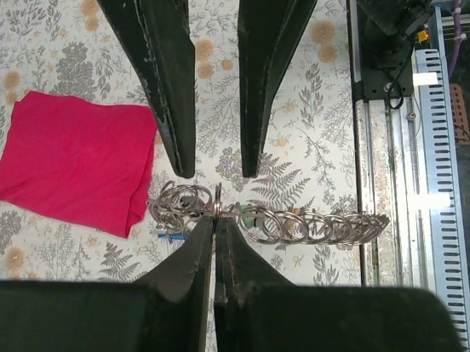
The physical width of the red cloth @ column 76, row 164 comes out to 216mm.
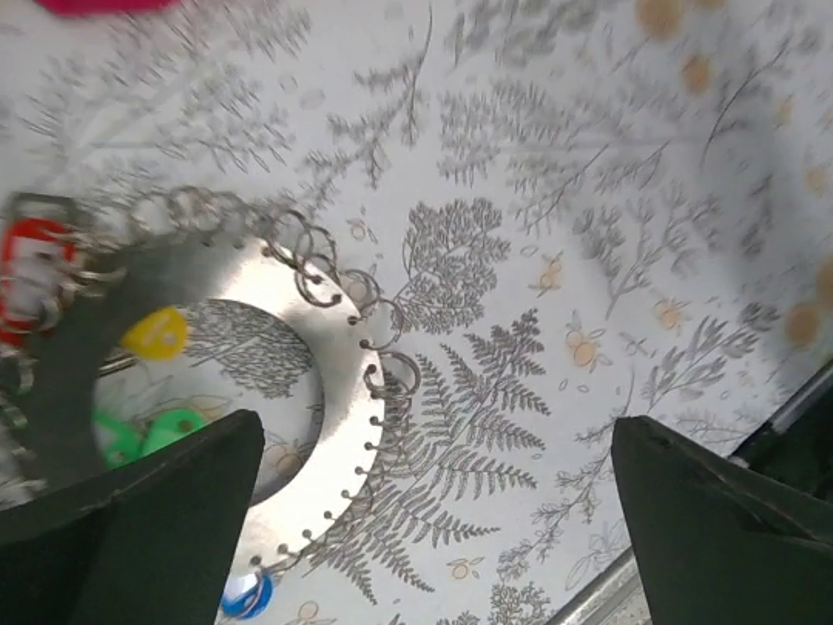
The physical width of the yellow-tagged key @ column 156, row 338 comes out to 23mm.
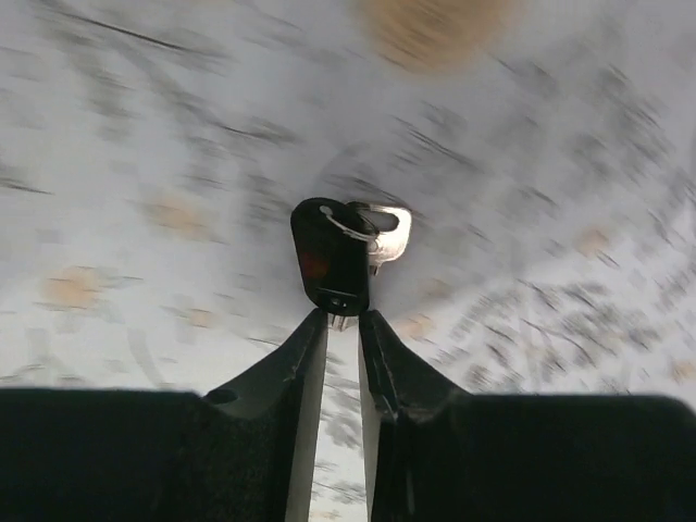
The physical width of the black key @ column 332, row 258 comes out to 22mm.
